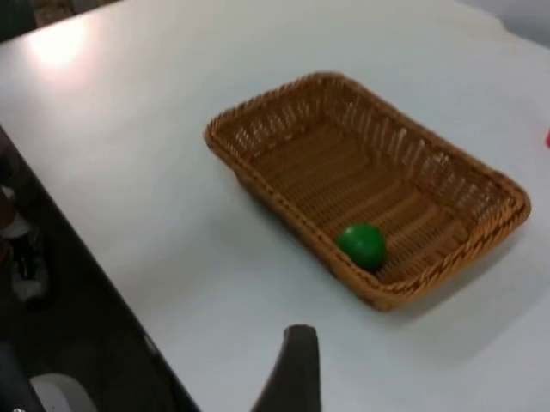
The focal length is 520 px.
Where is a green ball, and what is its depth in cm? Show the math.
Location: (362, 240)
Edges: (348, 227), (383, 263)
Size in the image = √((383 - 348)² + (263 - 227)²) = 50 px
Physical size ≈ 4.2 cm
Depth = focal length · physical size / size in the image = 520 · 4.2 / 50 = 43.7 cm
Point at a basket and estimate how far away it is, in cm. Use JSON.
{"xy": [318, 146], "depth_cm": 59.8}
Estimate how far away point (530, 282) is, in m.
0.467
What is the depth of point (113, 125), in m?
0.660
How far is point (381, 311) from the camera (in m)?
0.444
